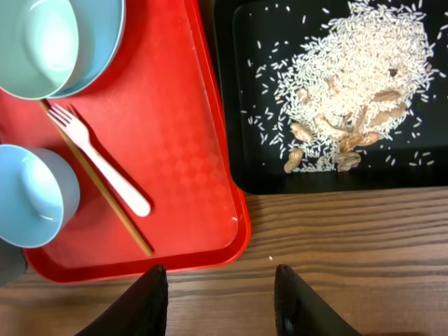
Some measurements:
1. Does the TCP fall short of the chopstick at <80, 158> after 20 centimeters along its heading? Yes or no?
yes
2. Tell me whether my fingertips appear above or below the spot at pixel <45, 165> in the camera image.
below
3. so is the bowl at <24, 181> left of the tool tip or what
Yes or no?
yes
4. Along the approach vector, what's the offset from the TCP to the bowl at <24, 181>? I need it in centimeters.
25.9
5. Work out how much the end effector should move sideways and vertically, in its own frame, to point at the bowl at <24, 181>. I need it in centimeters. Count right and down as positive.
-24.5, 10.0
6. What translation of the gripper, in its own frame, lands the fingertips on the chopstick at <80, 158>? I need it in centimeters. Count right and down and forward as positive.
-16.3, 6.4, 24.9
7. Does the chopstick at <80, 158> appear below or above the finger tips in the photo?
above
